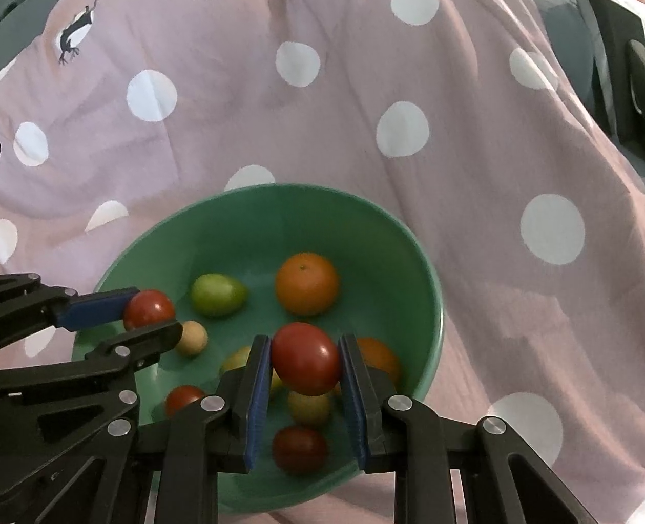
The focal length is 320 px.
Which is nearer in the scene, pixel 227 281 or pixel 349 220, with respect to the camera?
pixel 349 220

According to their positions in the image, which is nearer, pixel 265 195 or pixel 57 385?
pixel 57 385

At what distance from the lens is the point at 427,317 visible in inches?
5.57

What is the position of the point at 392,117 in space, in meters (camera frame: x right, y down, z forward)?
(0.081, -0.164, 0.328)

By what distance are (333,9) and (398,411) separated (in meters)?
0.448

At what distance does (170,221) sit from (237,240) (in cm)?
5.6

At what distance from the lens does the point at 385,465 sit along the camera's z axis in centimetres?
6.6

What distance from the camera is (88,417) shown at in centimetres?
7.4

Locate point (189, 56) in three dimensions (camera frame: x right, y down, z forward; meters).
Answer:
(-0.159, -0.253, 0.303)

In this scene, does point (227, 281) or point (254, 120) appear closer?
point (227, 281)

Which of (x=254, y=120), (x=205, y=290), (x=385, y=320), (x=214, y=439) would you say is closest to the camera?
(x=214, y=439)

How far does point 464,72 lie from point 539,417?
0.338 meters

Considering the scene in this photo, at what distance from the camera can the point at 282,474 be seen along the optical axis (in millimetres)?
148

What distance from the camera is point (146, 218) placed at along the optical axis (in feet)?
1.094

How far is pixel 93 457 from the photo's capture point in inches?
1.88

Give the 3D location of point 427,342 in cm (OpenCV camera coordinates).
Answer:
(4.6, 3.6, 13.1)

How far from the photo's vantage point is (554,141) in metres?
0.235

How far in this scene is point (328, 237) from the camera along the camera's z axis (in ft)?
0.730

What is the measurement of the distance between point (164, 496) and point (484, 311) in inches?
9.63

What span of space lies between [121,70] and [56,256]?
253 mm

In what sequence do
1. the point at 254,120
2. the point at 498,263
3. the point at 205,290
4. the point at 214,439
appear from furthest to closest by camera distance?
1. the point at 254,120
2. the point at 498,263
3. the point at 205,290
4. the point at 214,439

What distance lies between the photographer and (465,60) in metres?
0.279

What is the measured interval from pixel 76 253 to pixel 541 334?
492 millimetres
